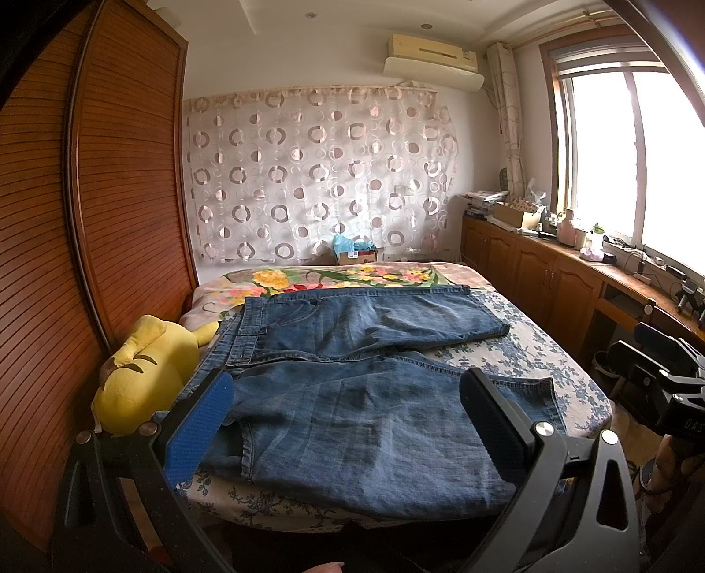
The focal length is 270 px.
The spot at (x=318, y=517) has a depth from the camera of 20cm.
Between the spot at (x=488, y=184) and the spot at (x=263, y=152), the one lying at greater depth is the spot at (x=488, y=184).
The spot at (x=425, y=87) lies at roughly 179cm from the camera.
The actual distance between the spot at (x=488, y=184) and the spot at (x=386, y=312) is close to 230cm.
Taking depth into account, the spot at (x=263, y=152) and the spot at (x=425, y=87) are 151cm apart.
